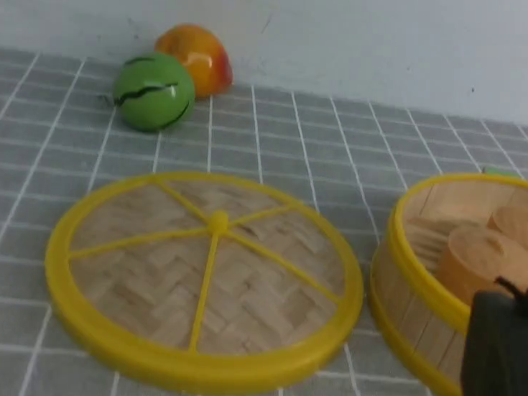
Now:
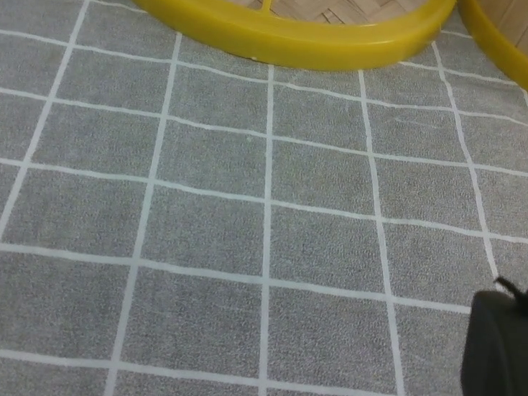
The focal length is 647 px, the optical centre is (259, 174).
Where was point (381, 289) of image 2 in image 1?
out of view
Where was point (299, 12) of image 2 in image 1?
[222, 346]
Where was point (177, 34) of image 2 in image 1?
[114, 374]
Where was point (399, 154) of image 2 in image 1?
out of view
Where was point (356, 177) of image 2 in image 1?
out of view
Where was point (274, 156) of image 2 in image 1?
out of view
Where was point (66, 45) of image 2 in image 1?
out of view
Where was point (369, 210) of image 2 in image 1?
out of view
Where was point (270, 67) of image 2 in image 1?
out of view
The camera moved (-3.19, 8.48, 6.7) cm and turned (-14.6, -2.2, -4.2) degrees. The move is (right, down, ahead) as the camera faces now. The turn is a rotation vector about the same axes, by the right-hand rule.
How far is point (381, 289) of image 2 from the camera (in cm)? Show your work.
Same point in image 1: out of view, so can't triangulate
Depth ≈ 25.5 cm
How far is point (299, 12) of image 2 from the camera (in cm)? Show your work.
Same point in image 1: (222, 346)
Lens distortion: small
Corrected for the turn = (222, 346) rotated by (14.6, 2.2, 4.2) degrees = (242, 175)
Parallax in y = 175 − 12 = 163 px
Pixels from centre = 175 − 174 = 1 px
Depth = (focal length × move down − pixels from centre × move ahead) / parallax = (647 × 8.48 − 1 × 6.7) / 163 = (5486.56 − 6.7) / 163 = 5479.86 / 163 = 33.6 cm
